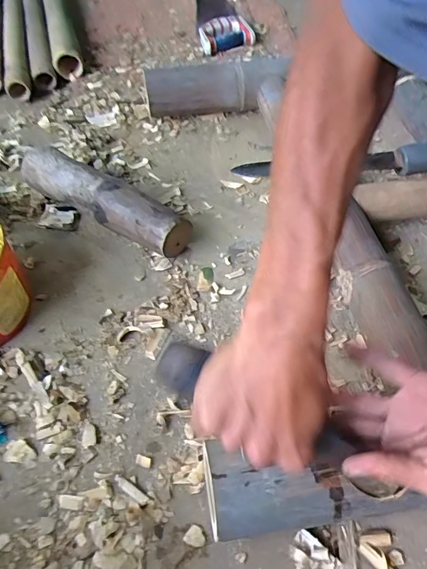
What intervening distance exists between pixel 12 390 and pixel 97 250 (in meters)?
0.20

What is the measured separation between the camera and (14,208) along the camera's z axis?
61.7 cm

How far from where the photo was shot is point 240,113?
0.74m

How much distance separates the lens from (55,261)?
0.56 metres

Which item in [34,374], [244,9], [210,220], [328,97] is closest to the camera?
[328,97]

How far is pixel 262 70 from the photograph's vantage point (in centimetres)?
68.3

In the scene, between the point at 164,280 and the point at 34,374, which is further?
the point at 164,280

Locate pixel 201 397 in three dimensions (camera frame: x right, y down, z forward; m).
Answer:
(-0.008, 0.075, 0.283)

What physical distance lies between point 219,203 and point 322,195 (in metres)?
0.38

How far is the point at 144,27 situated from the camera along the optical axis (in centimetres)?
97.8

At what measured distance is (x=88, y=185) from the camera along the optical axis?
555mm

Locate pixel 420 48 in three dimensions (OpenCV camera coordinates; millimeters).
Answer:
(111, -127, 231)

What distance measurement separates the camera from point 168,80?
0.68 meters

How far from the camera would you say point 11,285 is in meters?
0.47

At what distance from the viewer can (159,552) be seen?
36.7 cm

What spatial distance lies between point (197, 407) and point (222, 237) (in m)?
0.33

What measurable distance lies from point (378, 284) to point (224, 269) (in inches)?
7.53

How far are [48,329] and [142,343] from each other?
11.4cm

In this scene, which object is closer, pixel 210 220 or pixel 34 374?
pixel 34 374

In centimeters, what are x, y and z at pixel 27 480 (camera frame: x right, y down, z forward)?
(-17.3, 18.3, 40.0)

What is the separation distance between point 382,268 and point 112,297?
31.5cm

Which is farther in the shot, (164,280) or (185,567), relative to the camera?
(164,280)

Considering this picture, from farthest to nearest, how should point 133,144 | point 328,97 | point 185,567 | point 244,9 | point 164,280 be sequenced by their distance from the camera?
point 244,9, point 133,144, point 164,280, point 185,567, point 328,97
